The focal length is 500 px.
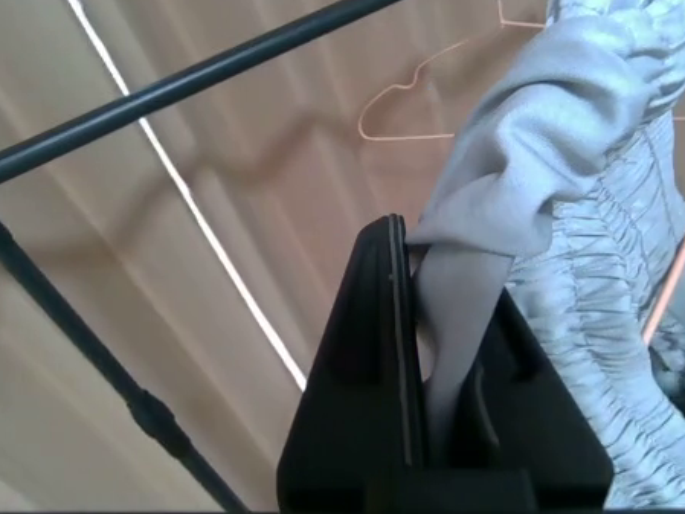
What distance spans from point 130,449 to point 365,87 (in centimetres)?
67.9

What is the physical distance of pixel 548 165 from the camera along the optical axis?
0.092m

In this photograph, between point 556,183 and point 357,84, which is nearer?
point 556,183

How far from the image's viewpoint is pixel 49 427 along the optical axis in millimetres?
737

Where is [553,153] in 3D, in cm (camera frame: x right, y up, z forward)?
(4.0, 2.0, 9.2)

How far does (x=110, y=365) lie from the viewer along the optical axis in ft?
1.742

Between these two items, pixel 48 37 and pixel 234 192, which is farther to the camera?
pixel 234 192

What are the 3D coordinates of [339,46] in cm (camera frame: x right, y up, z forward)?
(-0.2, 28.9, 68.9)

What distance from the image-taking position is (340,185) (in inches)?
30.64

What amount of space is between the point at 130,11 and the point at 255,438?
737 mm

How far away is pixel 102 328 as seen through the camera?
0.711m

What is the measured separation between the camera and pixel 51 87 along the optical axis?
573 mm

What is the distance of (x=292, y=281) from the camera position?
0.805 meters

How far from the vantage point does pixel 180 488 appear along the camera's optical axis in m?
0.922

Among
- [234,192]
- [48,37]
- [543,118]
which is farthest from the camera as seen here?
[234,192]

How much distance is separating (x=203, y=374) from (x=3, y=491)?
0.300m

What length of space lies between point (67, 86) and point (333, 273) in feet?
1.494

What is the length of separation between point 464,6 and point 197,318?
0.620 m

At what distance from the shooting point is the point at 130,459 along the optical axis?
0.837m

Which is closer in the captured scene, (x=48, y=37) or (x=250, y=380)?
(x=48, y=37)

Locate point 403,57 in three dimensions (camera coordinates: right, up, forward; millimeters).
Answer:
(92, 295, 735)

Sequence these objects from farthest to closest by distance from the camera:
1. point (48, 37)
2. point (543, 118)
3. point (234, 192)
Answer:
point (234, 192) > point (48, 37) > point (543, 118)

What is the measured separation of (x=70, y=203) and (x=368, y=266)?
64.9 centimetres
